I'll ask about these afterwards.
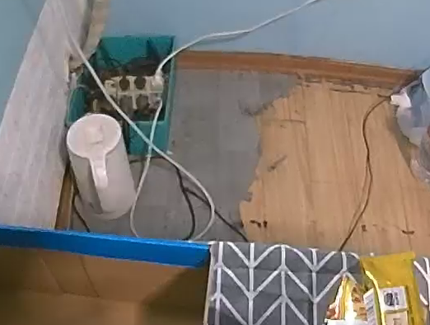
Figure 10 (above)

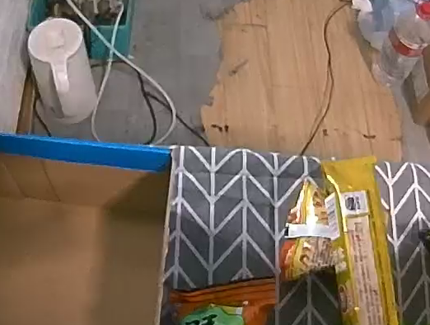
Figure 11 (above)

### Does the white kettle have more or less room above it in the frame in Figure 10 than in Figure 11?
More

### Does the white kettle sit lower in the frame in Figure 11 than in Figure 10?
No

